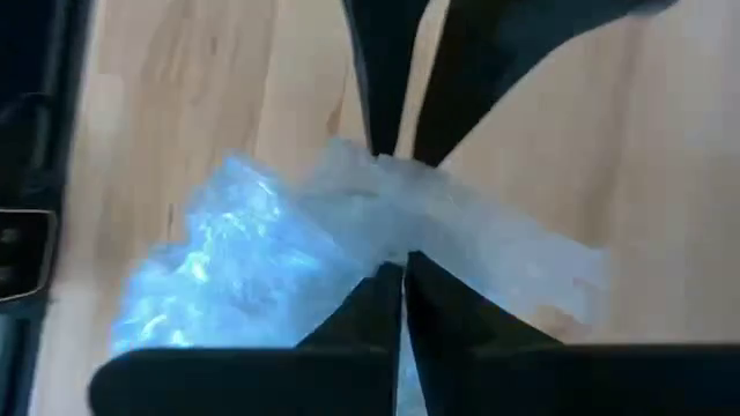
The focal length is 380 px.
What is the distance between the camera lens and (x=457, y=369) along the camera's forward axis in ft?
0.198

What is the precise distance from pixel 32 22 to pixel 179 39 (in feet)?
0.243

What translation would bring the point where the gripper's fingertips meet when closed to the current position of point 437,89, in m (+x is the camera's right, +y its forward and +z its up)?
(0.011, 0.008, 0.056)

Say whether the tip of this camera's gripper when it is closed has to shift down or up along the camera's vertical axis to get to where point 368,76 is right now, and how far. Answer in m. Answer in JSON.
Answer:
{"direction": "up", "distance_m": 0.054}

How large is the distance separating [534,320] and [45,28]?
0.312m

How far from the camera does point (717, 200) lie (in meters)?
0.226

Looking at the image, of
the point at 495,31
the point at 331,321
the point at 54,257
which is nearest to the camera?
the point at 331,321

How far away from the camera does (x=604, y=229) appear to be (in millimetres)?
220

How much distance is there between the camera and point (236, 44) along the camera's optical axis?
20.6 cm

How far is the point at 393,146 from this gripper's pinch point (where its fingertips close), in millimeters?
39

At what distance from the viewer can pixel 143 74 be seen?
20.1cm

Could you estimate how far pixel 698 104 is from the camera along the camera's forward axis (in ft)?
0.743

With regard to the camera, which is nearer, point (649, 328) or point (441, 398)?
point (441, 398)

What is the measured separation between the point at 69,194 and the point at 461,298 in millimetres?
217

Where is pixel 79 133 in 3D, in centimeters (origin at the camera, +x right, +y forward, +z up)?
(-15.5, 19.8, 4.1)

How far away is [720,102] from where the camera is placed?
0.747 feet

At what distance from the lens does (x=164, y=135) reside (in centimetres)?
20.2

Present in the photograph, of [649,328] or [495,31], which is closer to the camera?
[495,31]

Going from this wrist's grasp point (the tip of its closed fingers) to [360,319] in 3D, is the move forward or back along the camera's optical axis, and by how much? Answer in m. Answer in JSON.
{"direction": "back", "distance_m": 0.044}

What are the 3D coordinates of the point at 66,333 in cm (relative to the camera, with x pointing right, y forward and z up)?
(-15.9, 19.5, -6.5)

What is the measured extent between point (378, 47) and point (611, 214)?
7.63 inches

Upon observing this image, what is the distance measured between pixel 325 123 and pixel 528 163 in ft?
0.391

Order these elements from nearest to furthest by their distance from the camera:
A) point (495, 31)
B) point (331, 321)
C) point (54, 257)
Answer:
point (331, 321) < point (495, 31) < point (54, 257)

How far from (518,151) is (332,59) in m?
0.119

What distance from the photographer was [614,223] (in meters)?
0.220

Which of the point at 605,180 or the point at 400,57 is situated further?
the point at 605,180

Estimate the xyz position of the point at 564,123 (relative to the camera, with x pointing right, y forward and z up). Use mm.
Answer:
(115, 220, 51)
